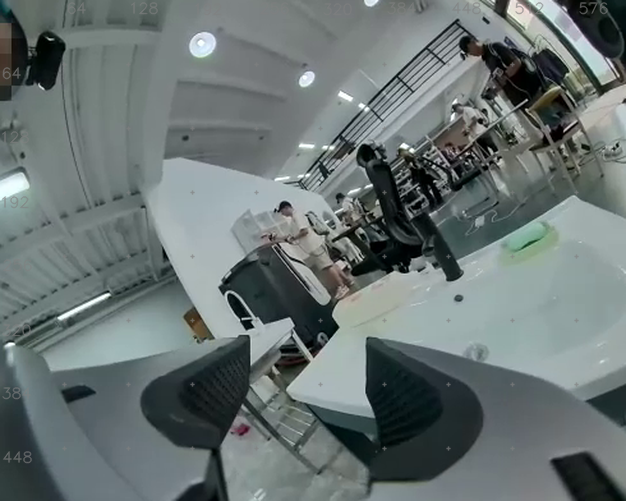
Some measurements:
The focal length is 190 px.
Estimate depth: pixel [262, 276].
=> 5 feet.
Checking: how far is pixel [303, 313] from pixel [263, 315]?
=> 1 foot.
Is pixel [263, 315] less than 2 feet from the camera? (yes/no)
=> No.
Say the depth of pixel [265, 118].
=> 20 feet.
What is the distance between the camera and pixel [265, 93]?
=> 17 feet.
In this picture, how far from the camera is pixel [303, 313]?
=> 5 feet.
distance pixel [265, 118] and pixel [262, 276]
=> 22 feet.
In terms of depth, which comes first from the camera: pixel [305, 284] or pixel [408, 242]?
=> Pixel [408, 242].
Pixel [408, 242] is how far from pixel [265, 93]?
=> 22 feet.
